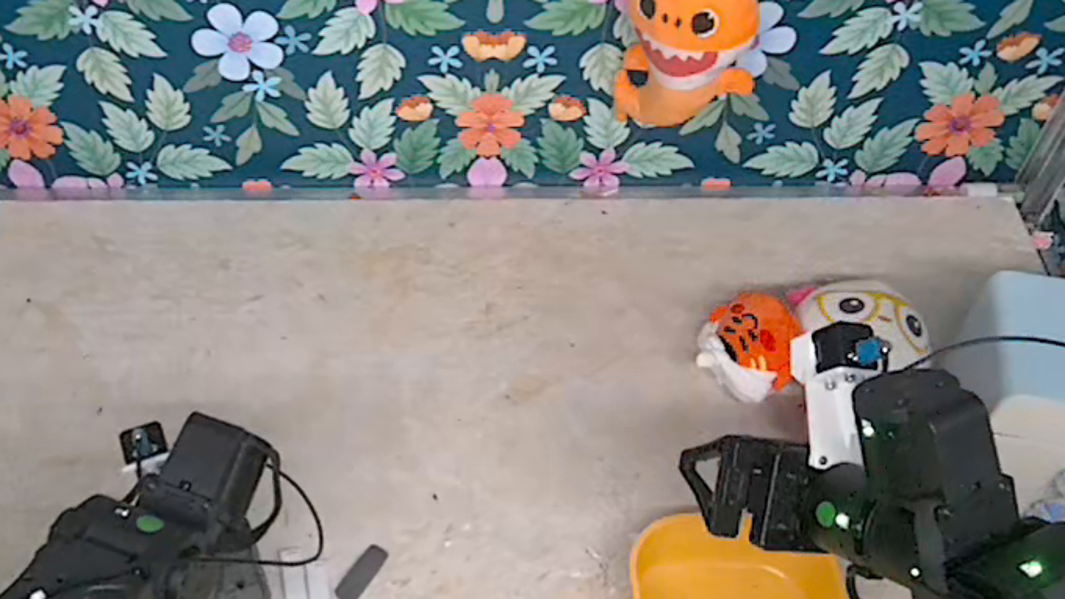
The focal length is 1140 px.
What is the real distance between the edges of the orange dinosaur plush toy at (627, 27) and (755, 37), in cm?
10.9
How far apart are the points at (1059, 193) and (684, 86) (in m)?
0.484
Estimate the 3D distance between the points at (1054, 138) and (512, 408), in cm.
63.9
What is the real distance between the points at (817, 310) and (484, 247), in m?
0.336
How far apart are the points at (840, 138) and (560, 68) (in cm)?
32.0
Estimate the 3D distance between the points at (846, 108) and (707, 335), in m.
0.318
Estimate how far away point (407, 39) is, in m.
1.117
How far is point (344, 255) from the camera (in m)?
1.187
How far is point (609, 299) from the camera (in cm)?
114.0
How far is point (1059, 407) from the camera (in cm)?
88.2
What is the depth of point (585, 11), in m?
1.099
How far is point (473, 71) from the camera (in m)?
1.154
